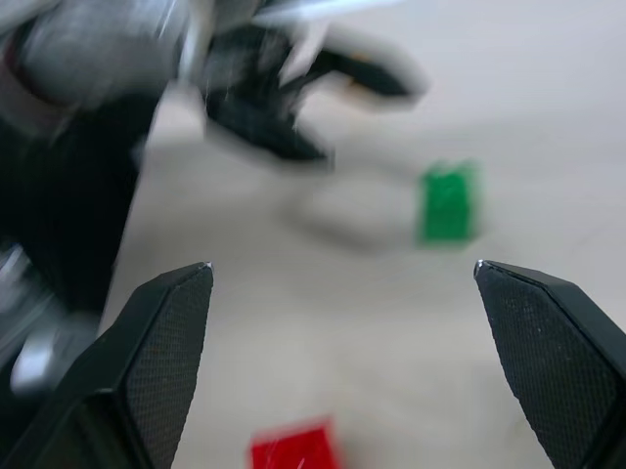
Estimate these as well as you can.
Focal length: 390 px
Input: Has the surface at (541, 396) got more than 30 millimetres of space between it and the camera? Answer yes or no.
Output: Yes
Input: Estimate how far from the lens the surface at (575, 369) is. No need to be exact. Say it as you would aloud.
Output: Sixty-six millimetres
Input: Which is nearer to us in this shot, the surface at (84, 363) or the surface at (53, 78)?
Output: The surface at (84, 363)
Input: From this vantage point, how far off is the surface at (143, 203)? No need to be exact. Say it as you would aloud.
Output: Three hundred thirty-six millimetres
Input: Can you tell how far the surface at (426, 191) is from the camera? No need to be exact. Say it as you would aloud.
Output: Two hundred thirty millimetres
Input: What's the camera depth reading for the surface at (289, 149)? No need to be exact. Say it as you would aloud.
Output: Two hundred twenty millimetres
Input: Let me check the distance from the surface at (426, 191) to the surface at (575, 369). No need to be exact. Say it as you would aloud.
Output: One hundred seventy-four millimetres
